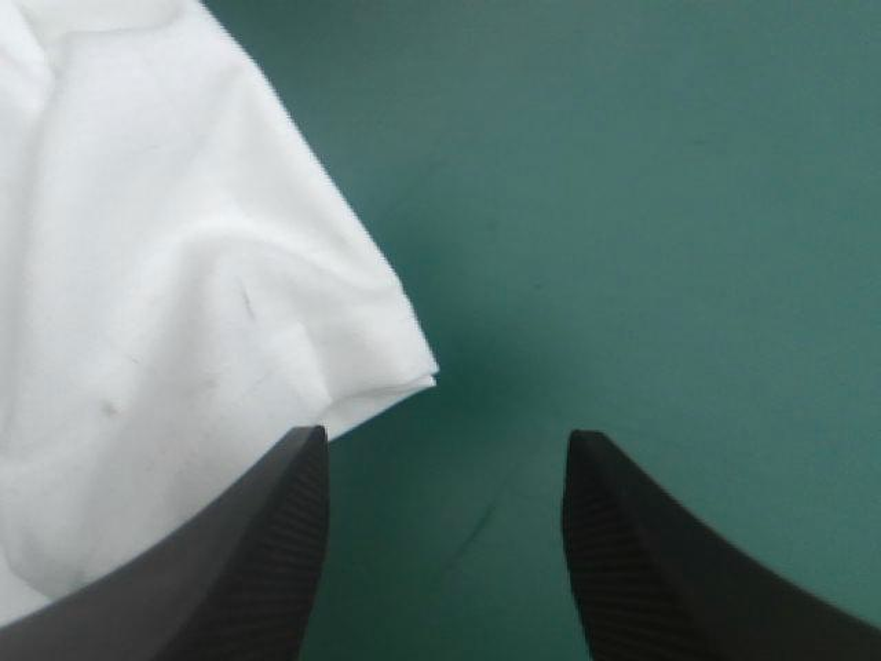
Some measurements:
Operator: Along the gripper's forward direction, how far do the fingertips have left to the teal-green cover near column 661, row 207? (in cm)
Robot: 8.3 cm
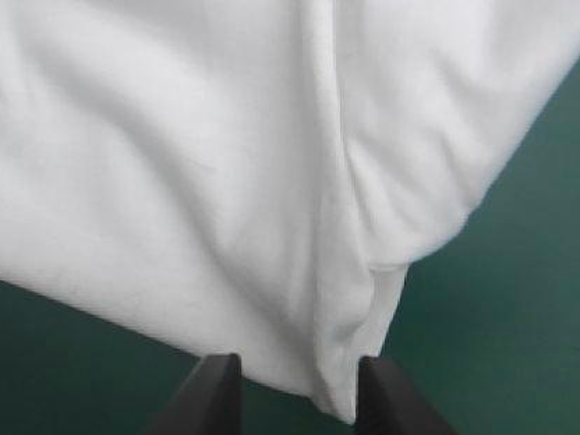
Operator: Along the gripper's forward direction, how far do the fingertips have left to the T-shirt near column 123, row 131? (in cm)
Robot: 8.4 cm
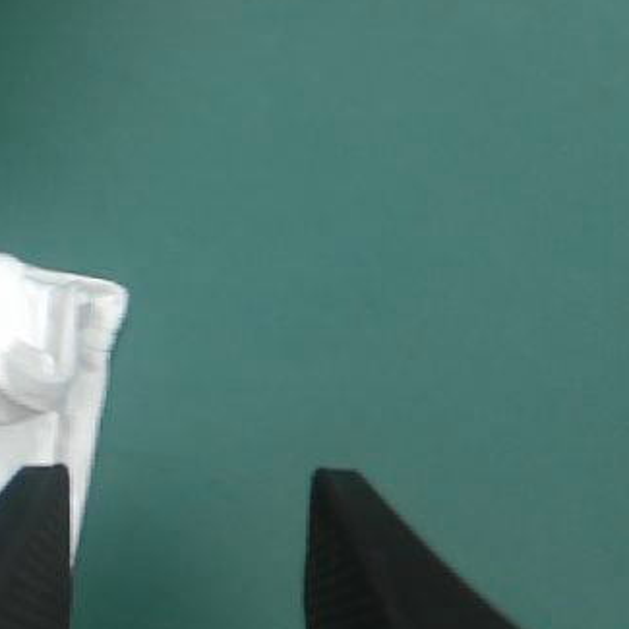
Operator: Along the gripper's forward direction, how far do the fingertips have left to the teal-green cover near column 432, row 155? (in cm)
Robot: 25.1 cm
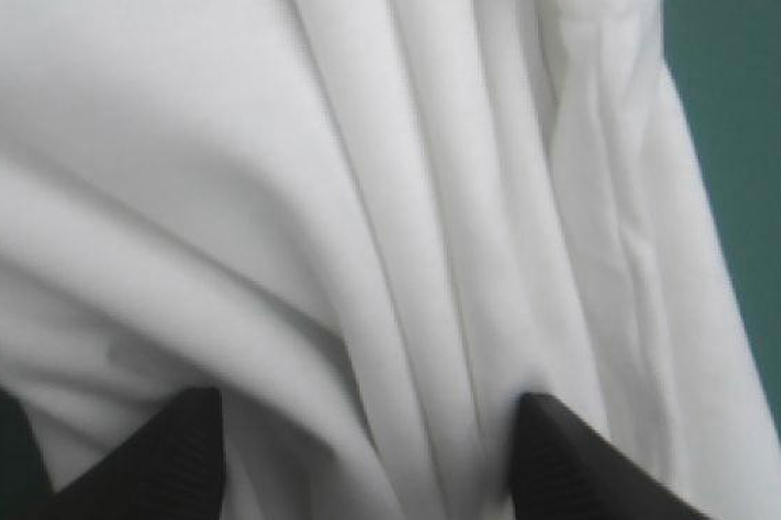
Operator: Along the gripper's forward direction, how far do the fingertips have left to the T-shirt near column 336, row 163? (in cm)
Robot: 1.0 cm
